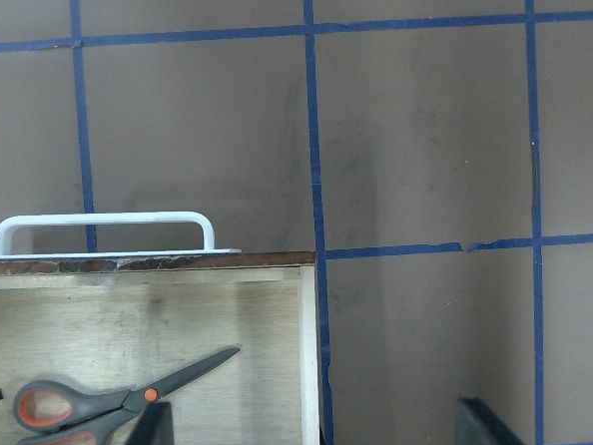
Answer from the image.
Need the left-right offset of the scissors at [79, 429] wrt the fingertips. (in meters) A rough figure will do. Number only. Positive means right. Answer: -0.17
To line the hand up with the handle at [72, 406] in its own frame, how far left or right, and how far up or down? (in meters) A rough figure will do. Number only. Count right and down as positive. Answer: (-0.18, 0.10)
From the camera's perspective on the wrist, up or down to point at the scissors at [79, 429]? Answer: down
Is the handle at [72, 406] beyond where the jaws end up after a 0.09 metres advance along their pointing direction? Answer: Yes
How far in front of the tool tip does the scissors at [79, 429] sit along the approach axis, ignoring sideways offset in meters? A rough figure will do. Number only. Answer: 0.21
